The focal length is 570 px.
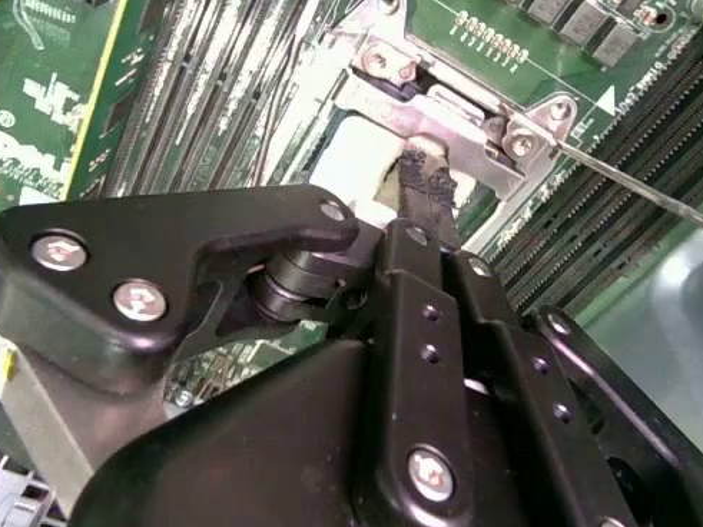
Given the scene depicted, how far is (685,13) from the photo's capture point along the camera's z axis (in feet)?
0.45

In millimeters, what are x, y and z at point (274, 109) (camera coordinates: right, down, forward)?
(-22, -44, 160)

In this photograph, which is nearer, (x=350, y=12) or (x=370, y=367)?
(x=370, y=367)

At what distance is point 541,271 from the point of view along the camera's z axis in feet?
0.61

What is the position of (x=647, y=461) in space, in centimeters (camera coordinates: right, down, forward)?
(5.0, 3.4, 9.6)

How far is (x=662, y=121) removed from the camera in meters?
0.15

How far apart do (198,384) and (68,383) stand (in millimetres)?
171

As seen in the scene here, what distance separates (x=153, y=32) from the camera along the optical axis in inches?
5.61

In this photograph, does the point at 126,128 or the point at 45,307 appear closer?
the point at 45,307

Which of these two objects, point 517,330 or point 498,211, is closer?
point 517,330

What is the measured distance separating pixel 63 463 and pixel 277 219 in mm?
51

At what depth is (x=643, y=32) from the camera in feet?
0.46

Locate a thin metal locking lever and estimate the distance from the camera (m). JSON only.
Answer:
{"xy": [656, 198], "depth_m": 0.117}

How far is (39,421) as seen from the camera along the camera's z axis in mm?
68

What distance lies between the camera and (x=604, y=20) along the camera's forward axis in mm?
137

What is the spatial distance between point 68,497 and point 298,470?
0.086 feet

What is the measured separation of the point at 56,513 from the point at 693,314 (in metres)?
0.27

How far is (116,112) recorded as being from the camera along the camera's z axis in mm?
148
